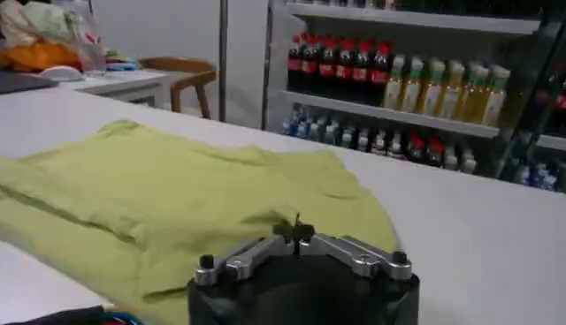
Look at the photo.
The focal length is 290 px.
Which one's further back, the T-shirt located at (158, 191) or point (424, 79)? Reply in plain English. From the camera's viewpoint, the farther of the T-shirt located at (158, 191) and point (424, 79) is point (424, 79).
